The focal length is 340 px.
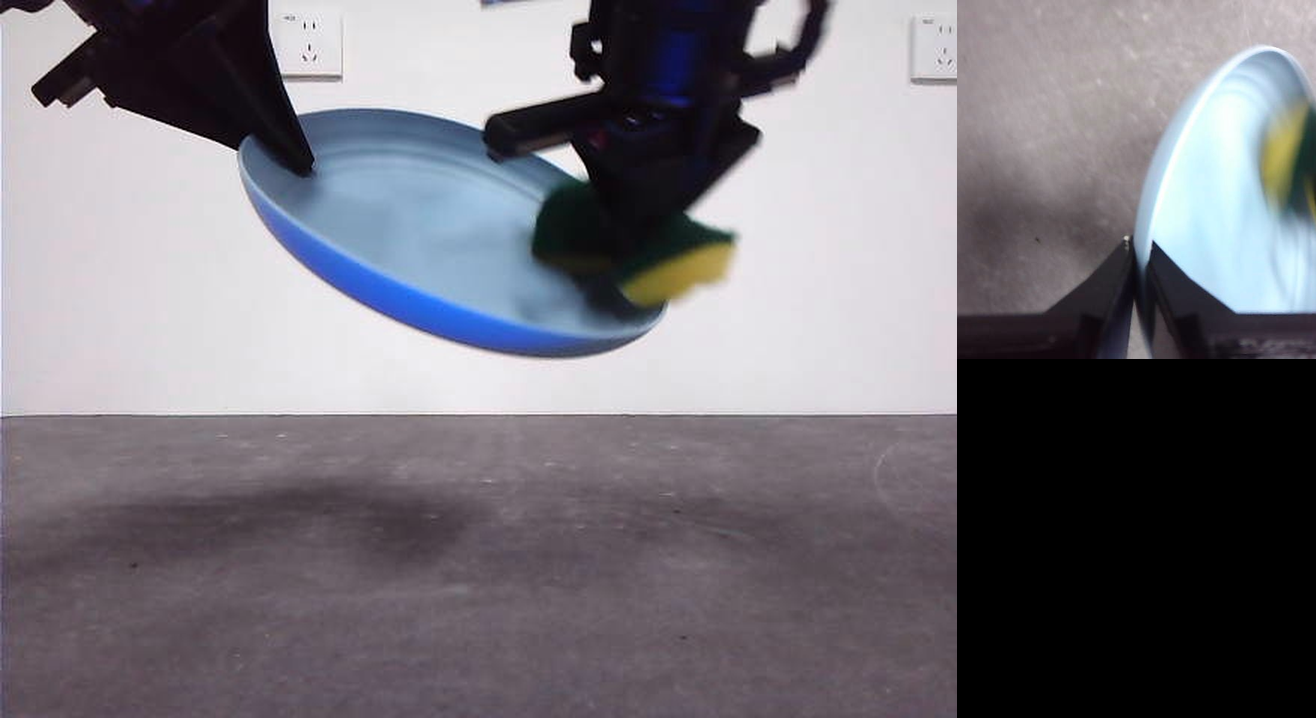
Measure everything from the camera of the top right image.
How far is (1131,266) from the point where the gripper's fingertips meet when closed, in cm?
1.6

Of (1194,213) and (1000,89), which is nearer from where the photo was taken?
(1194,213)

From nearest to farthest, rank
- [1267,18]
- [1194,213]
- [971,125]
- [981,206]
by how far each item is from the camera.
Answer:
[1194,213], [981,206], [971,125], [1267,18]

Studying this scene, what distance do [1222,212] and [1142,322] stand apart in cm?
6.8

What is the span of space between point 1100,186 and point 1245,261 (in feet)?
0.71

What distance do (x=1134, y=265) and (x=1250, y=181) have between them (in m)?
0.09

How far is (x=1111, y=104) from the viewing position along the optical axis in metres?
0.43

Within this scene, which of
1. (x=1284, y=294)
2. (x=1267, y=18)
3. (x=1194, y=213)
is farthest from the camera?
(x=1267, y=18)

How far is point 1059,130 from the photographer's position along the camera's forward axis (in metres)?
0.39

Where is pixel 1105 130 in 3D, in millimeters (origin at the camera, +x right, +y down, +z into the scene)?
(-37, -58, 403)

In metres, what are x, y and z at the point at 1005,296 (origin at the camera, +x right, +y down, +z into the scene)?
(-0.110, 0.098, 0.286)

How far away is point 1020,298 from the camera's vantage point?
0.946 feet

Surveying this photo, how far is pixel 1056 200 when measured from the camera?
34.0 cm

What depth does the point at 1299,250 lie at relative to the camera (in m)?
0.20

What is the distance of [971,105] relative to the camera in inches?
14.78

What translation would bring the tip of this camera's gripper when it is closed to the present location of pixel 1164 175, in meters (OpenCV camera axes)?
(0.010, -0.032, 0.019)

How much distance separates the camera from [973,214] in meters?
0.32

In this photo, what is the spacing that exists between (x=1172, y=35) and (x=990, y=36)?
10.19 inches

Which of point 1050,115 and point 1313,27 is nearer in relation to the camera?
point 1050,115

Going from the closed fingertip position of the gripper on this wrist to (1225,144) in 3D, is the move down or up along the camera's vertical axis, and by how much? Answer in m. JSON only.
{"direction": "up", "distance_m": 0.047}

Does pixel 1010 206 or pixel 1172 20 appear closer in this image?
pixel 1010 206

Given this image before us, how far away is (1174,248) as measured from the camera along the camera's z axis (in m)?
0.14

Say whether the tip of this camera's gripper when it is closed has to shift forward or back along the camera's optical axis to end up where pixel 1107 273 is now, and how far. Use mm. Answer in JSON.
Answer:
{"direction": "back", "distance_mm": 25}

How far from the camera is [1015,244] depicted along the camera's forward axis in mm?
309

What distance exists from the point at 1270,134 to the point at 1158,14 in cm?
43.9

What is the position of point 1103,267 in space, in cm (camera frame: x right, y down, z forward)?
(-1.0, 2.7, 10.2)

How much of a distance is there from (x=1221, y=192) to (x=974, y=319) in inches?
4.95
